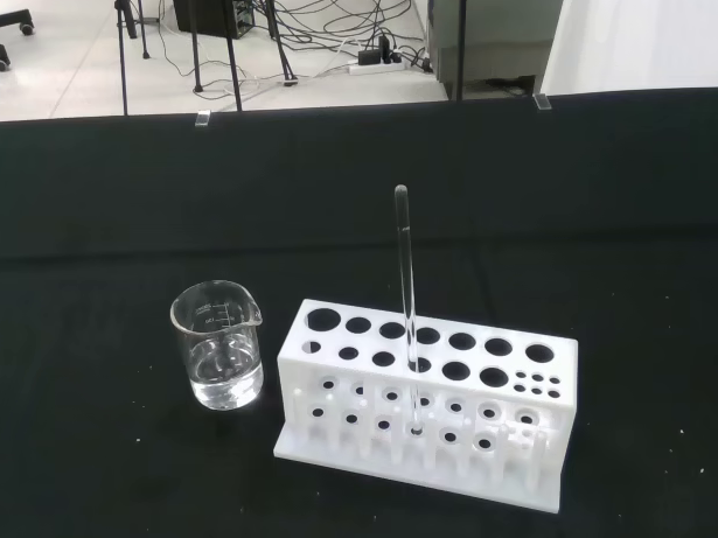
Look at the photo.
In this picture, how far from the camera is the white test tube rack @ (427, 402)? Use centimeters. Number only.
56.8
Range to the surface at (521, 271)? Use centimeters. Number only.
76.4
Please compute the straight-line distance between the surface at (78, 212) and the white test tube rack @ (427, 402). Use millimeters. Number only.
524
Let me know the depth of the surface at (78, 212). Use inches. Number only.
34.1
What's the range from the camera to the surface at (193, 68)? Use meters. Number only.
2.928
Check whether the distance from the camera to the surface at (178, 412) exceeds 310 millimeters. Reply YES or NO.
YES
